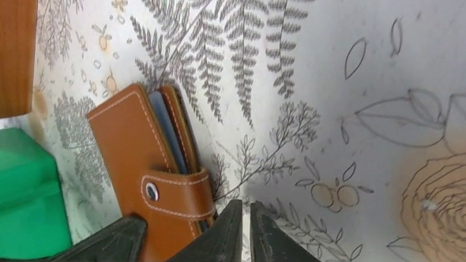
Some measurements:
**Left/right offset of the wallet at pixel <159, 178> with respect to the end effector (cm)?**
left: 4.2

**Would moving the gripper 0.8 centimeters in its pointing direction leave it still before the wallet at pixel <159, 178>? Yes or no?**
yes

